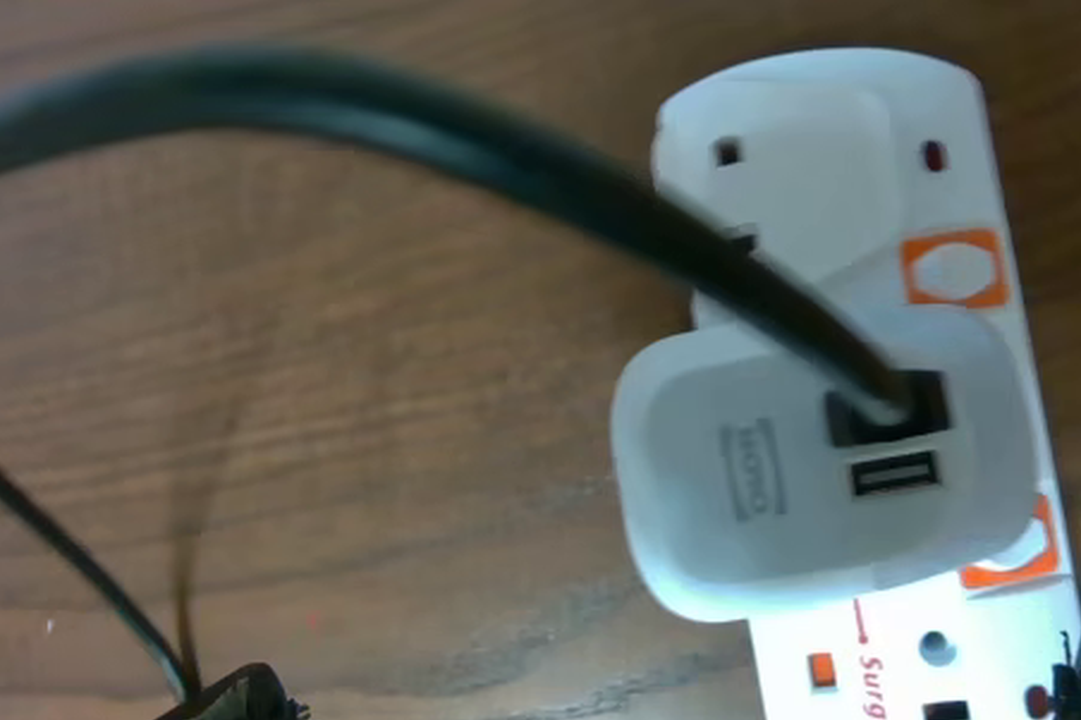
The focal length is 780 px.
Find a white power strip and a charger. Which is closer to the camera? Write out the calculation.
White power strip: at (821, 144), depth ≈ 15.4 cm
Charger: at (799, 508), depth ≈ 12.5 cm
Depths: 12.5 < 15.4
Closer to the camera: charger
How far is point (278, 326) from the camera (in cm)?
20.6
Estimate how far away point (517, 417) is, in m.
0.194
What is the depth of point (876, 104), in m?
0.153
